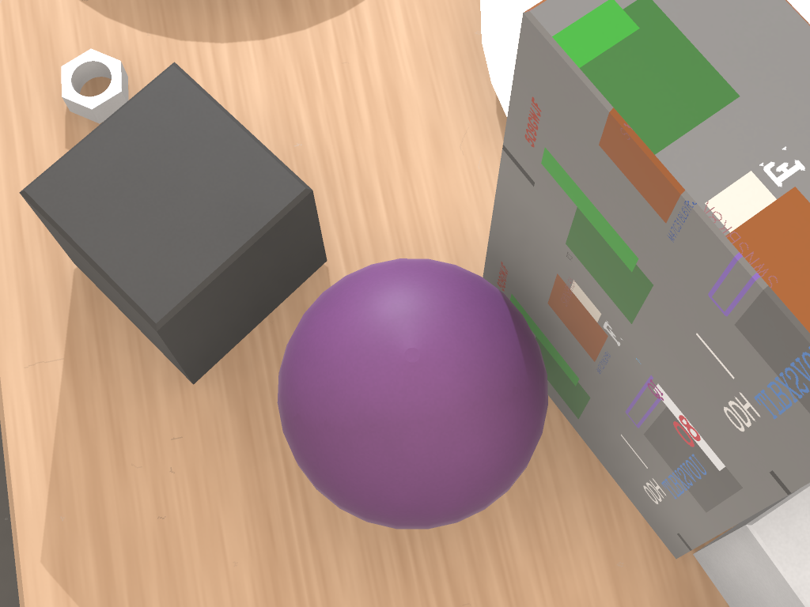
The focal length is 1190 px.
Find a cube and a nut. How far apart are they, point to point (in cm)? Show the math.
Cube: pixel (182, 220), depth ≈ 31.7 cm
Nut: pixel (88, 71), depth ≈ 39.0 cm
Offset across the image ≈ 7.0 cm
Depth offset = 39.0 - 31.7 = 7.3 cm
Distance = √(offset across the image² + depth offset²) = √(7.0² + 7.3²) = 10.1 cm
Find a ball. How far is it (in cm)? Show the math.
Pixel: (413, 393)
Edge pixels: (352, 513), (473, 272)
Size in the image = √((473 - 352)² + (513 - 272)²) = 270 px
Real size ≈ 7.0 cm
Distance = focal length × real size / size in the image = 1190 × 7.0 / 270 = 30.9 cm
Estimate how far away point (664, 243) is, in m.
0.218
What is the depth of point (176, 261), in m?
0.313
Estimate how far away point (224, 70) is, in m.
0.395
